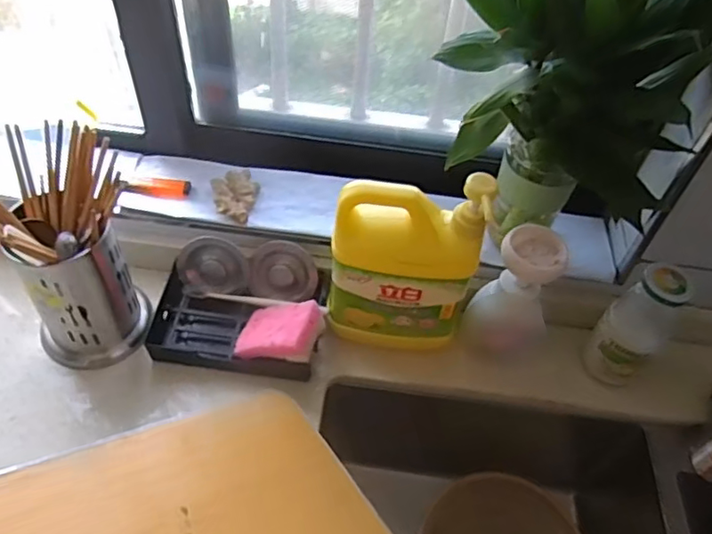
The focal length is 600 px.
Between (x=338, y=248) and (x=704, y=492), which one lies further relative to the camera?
(x=704, y=492)

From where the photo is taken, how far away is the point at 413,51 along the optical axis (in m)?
0.799

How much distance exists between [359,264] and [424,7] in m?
0.366

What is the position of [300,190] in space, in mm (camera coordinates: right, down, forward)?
(-69, -96, 746)

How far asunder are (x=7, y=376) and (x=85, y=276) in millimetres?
165

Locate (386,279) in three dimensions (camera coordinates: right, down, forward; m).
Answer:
(0.031, 0.013, 0.606)

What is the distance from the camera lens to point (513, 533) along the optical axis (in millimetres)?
761

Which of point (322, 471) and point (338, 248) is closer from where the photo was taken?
point (322, 471)

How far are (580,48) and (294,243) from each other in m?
0.371

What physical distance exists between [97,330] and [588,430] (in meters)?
0.637

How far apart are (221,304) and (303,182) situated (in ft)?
0.598

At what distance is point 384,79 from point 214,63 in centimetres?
23.8

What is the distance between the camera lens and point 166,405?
0.647 meters

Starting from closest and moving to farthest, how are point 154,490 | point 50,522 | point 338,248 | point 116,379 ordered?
1. point 50,522
2. point 154,490
3. point 338,248
4. point 116,379

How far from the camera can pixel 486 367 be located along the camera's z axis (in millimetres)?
697

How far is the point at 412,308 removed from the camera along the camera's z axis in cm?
63.0

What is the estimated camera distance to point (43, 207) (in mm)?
597

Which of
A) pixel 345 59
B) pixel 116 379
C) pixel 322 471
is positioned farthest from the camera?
pixel 345 59

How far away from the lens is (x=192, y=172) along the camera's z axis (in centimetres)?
75.2

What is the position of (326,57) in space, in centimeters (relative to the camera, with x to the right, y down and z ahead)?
(-4.1, -29.0, 82.8)

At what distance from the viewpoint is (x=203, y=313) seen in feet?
2.359

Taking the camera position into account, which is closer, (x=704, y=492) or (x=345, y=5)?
(x=345, y=5)

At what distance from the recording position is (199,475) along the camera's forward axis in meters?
0.469
